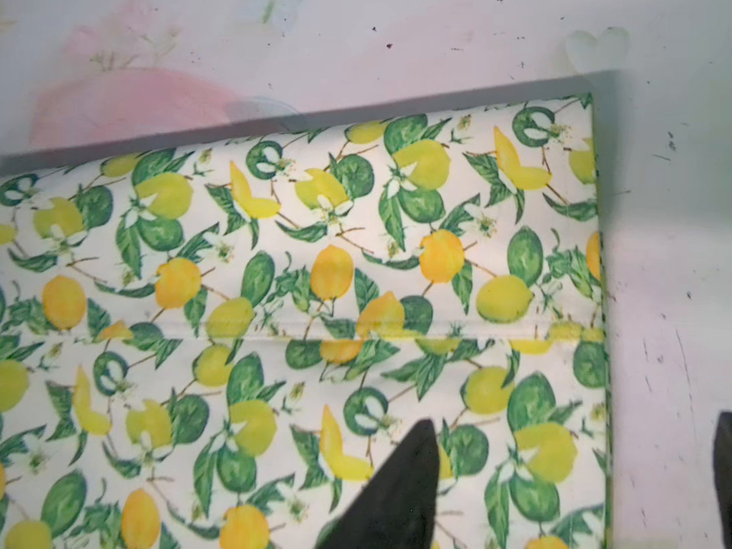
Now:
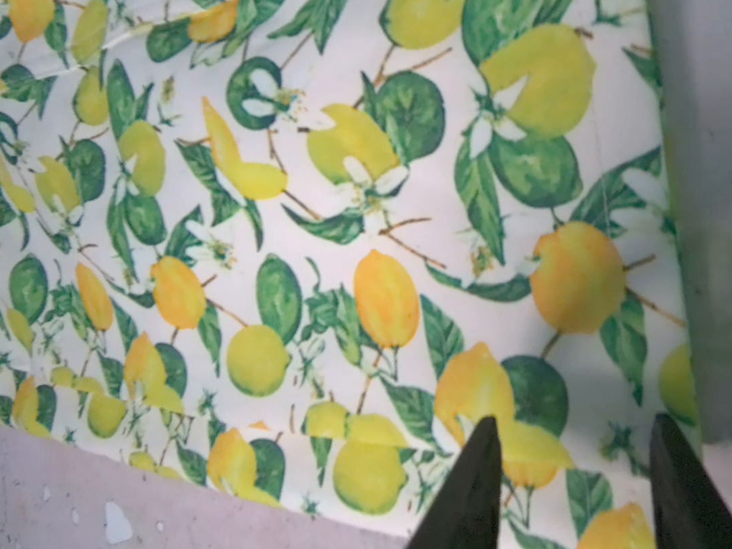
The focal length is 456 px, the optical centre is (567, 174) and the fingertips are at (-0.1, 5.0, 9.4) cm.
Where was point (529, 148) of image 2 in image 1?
[533, 486]
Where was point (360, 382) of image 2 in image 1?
out of view
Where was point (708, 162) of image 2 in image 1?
[630, 499]
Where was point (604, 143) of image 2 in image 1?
[575, 494]
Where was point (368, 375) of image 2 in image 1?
out of view
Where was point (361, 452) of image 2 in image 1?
out of view
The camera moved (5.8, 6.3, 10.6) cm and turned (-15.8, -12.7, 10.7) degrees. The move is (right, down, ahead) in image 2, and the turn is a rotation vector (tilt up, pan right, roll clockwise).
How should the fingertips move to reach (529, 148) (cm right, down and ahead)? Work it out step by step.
Match in image 1: (533, 486)
Lens distortion: small, but non-square pixels can throw off triangulation
Depth ≈ 10.2 cm
Right of the camera = (x − centre x) × depth ÷ focal length = (529 − 567) × 10.2 ÷ 456 = -0.8 cm
Down from the camera = (y − centre y) × depth ÷ focal length = (148 − 174) × 10.2 ÷ 456 = -0.6 cm
From the fingertips = (right, down, depth) − fingertips = (-0.8, -0.6, 10.2) − (-0.1, 5.0, 9.4) = (-0.7, -5.6, 0.8) cm
Between the fingers? no
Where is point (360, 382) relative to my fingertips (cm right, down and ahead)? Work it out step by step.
Match in image 1: out of view, so can't triangulate
Depth ≈ 12.7 cm
Right of the camera ≈ -5.8 cm
Down from the camera ≈ 5.4 cm
From the fingertips = (right, down, depth) − fingertips = (-5.8, 5.4, 12.7) − (-0.1, 5.0, 9.4) = (-5.7, 0.4, 3.3) cm
Between the fingers? no
